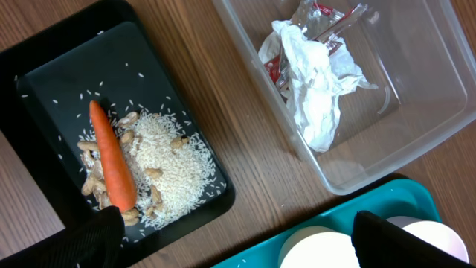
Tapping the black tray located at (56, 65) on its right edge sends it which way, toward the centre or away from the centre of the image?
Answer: Away from the centre.
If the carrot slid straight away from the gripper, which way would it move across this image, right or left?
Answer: Left.
